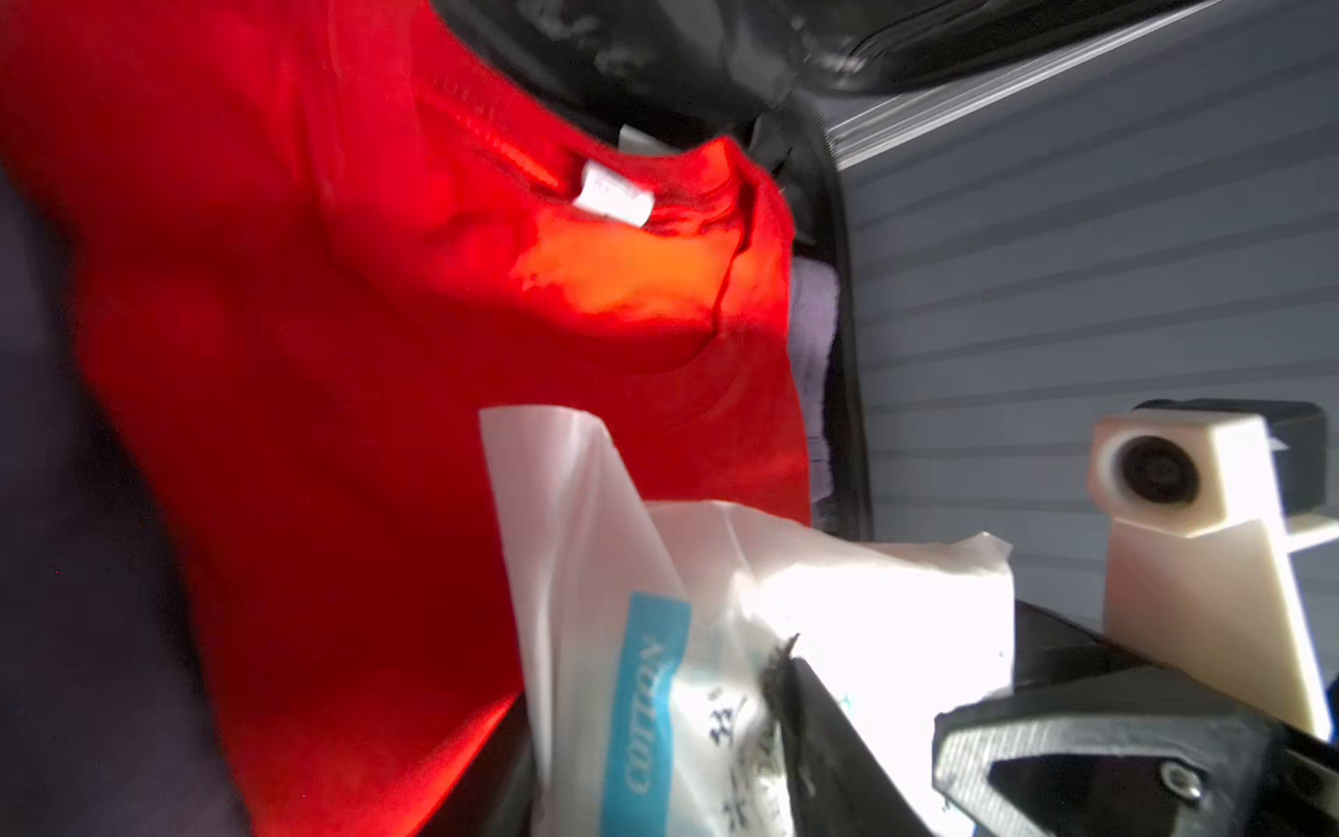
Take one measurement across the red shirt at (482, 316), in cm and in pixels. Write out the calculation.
Physical size ≈ 23.8 cm
Endpoints: (130, 448), (784, 204)
Apparent size = √((784 - 130)² + (448 - 204)²) = 698 px
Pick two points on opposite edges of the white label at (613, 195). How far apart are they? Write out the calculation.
Physical size ≈ 2.6 cm
Endpoints: (582, 183), (651, 210)
Apparent size = √((651 - 582)² + (210 - 183)²) = 74 px
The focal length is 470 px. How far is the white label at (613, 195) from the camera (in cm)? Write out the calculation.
Distance from the camera = focal length · physical size / apparent size = 470 · 2.6 / 74 = 16.5 cm
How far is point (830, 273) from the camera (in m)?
0.292
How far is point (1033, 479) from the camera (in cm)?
52.1
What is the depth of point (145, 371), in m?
0.084
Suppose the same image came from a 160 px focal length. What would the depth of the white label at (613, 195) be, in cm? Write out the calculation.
Distance from the camera = focal length · physical size / apparent size = 160 · 2.6 / 74 = 5.6 cm
